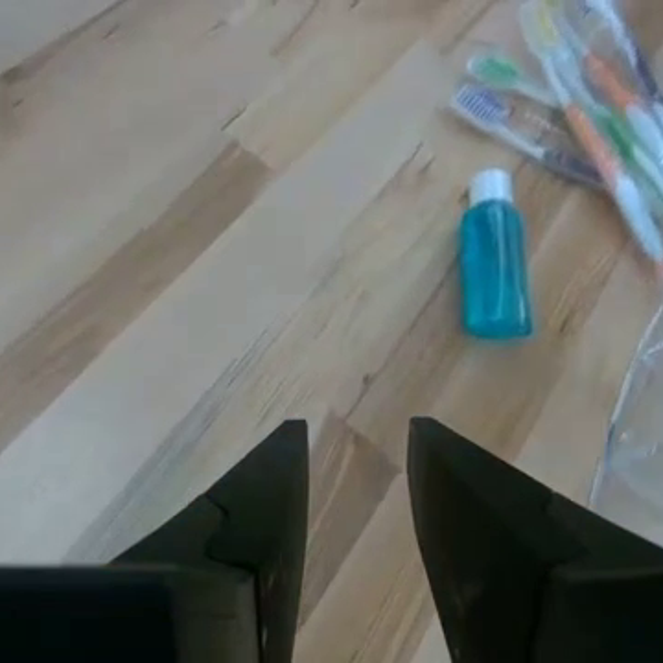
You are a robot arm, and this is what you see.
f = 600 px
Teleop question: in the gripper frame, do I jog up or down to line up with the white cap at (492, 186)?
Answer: up
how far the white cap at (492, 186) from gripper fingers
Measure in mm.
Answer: 242
